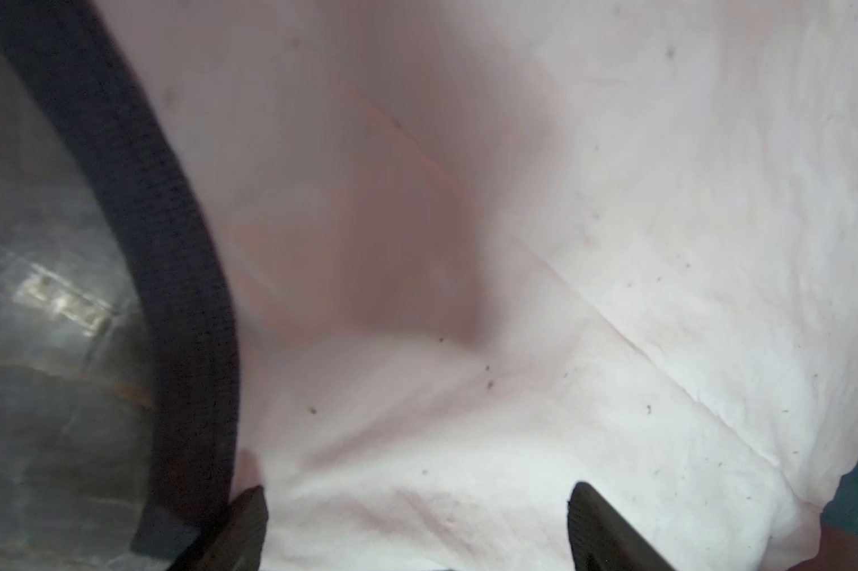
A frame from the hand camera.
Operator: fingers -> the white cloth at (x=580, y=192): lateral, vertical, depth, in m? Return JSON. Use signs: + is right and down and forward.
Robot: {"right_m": 0.051, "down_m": -0.061, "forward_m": 0.053}
